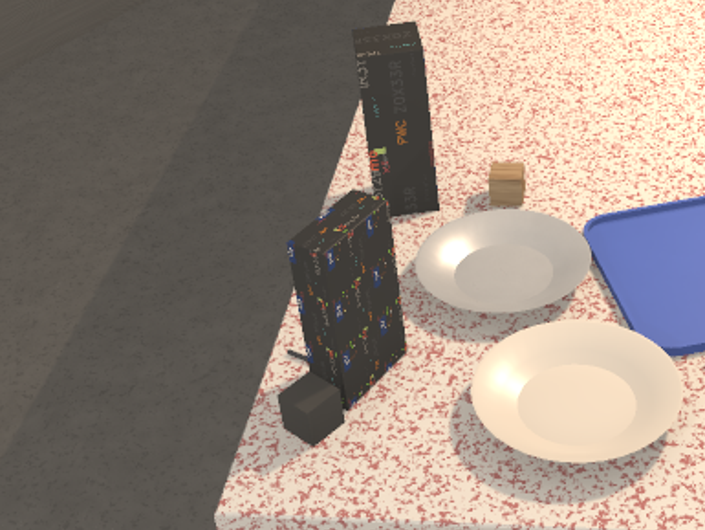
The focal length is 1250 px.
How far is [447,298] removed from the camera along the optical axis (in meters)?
1.232

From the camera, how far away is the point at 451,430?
1111 mm

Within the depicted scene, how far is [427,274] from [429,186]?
14.1 centimetres

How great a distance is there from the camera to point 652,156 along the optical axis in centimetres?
142.9

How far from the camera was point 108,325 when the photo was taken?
268.1cm

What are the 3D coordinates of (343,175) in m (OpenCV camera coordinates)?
(-0.011, -0.106, 1.479)

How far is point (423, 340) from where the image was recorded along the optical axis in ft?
3.984

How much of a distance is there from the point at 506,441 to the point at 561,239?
30.6cm

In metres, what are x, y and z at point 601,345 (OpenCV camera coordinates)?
(0.229, 0.074, 1.155)

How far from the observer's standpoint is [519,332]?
116.8cm

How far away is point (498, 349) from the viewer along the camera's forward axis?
3.789 ft

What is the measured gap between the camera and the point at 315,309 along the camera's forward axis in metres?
1.092

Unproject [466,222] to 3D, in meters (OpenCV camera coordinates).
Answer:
(0.121, -0.045, 1.332)

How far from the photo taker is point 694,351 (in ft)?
3.770

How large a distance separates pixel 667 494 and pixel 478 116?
0.656m
